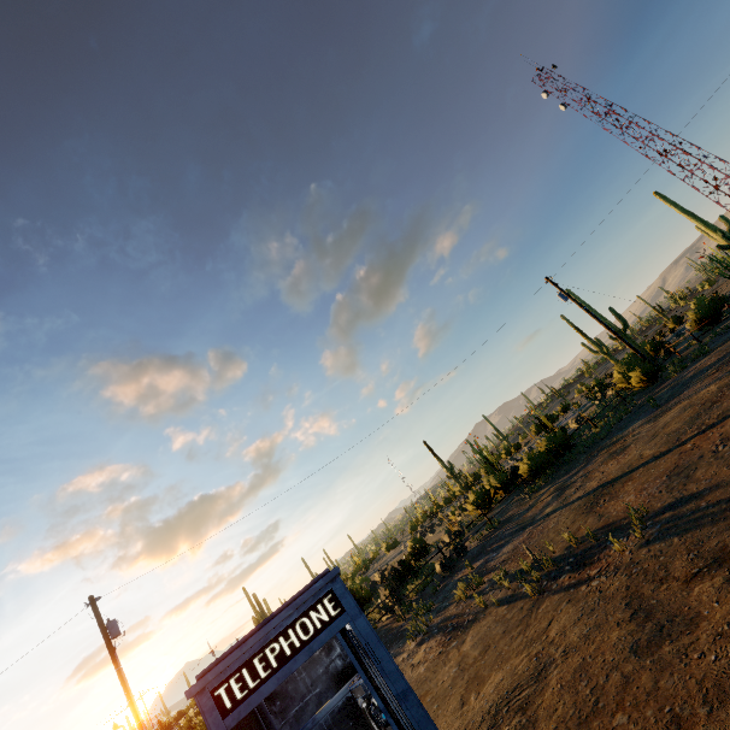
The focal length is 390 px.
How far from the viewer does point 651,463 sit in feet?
31.9

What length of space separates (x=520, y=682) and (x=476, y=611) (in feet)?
14.5

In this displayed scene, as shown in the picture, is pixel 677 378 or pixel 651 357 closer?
pixel 677 378

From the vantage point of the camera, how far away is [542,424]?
111ft

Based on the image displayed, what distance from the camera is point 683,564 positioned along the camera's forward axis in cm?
505

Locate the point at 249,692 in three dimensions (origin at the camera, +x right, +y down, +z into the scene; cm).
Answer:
(-64, 185, 215)

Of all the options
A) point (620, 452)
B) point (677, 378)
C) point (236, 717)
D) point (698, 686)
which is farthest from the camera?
point (677, 378)

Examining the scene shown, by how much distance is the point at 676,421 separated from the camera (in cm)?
1142

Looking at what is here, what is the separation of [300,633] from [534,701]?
4566 millimetres

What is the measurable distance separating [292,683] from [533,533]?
11.2 meters

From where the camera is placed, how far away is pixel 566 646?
5.39 metres

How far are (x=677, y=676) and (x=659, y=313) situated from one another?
95851 millimetres

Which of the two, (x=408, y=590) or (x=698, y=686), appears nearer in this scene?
(x=698, y=686)

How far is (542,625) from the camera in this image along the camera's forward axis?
6418 mm

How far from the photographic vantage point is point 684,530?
5749 mm

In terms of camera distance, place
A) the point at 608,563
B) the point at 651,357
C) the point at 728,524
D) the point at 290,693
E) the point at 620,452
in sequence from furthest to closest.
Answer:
the point at 651,357
the point at 620,452
the point at 608,563
the point at 728,524
the point at 290,693

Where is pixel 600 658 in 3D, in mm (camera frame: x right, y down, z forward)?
(2888, 3597, 4605)

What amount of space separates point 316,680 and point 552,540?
9258mm

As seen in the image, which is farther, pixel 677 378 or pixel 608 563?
pixel 677 378

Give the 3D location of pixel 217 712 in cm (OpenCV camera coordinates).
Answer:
(-80, 191, 210)

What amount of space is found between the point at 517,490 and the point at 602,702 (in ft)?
66.9

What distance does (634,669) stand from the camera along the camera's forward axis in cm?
407

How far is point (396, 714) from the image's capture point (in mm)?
2408
